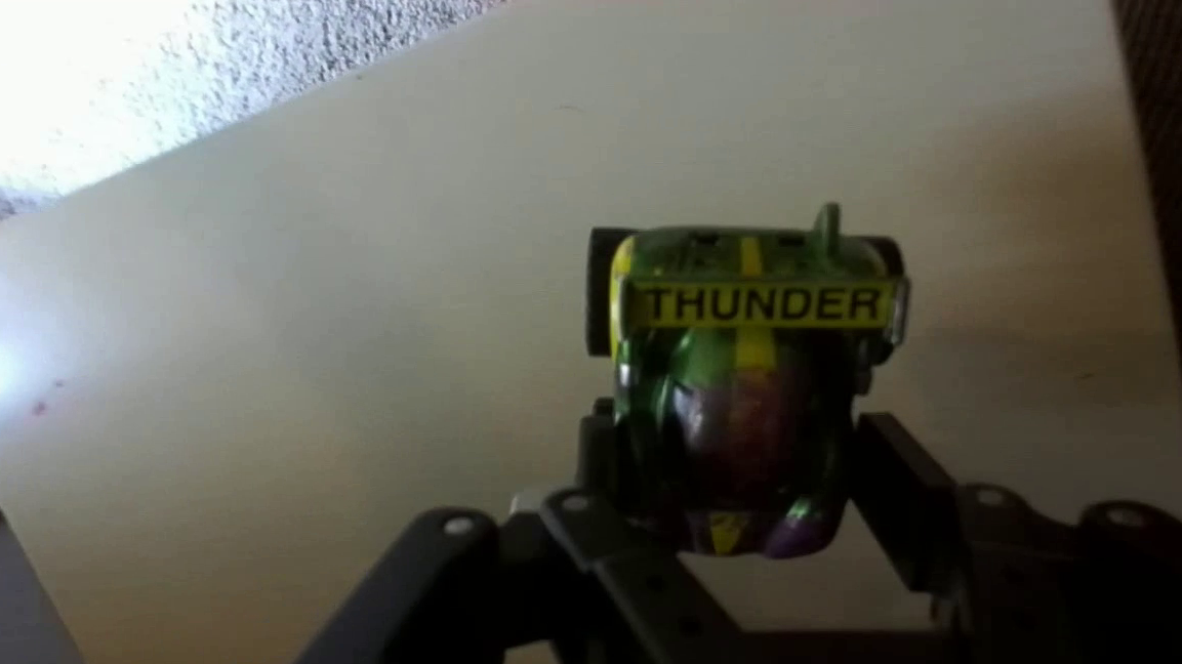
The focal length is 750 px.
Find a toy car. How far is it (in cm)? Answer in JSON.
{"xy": [751, 388], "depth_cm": 13.3}
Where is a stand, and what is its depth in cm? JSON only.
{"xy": [382, 257], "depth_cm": 25.4}
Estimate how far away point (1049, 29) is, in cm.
21.0
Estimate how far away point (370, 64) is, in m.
0.239
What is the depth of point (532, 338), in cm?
25.5
